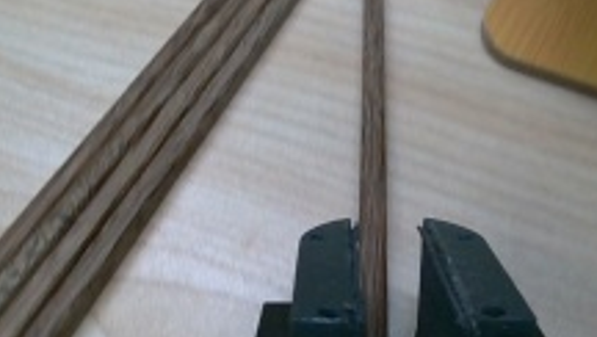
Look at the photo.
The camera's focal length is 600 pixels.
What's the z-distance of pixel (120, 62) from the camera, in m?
0.163
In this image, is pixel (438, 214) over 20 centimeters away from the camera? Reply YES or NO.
NO
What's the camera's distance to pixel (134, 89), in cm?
15.2
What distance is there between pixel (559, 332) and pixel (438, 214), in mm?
35
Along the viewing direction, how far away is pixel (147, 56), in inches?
6.4
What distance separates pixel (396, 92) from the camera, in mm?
147
